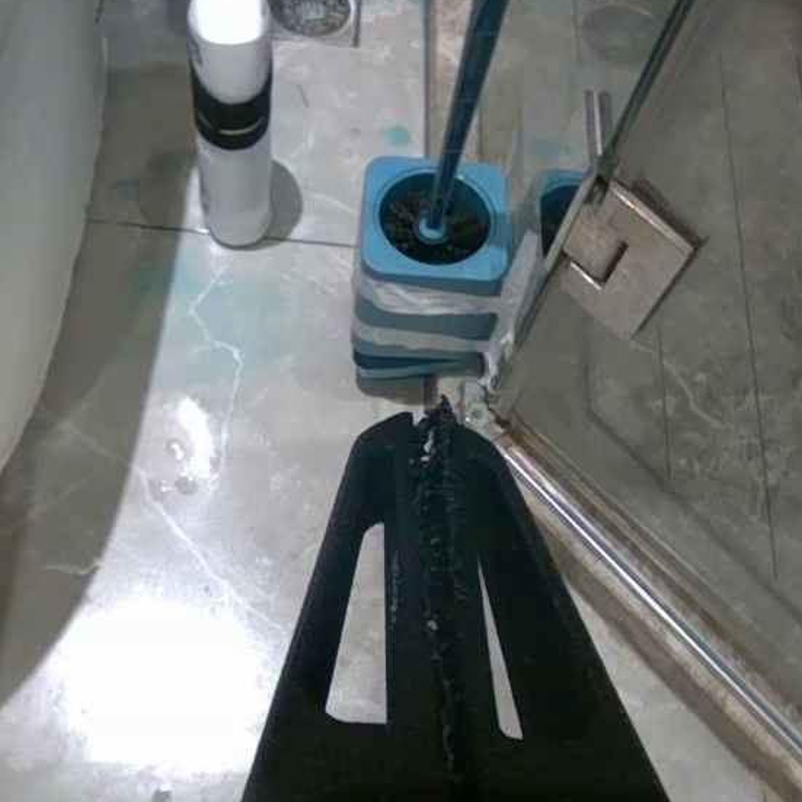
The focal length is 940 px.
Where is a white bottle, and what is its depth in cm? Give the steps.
Position in the image: (232, 50)
Opposite edges: (193, 109), (269, 105)
Size in the image = sqrt((269 - 193)^2 + (109 - 105)^2) = 76 px
True size: about 5.4 cm
Depth = focal length * true size / size in the image = 940 * 5.4 / 76 = 66.8 cm
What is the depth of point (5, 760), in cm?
66.9
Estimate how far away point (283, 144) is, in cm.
85.5
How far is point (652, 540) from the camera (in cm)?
67.9
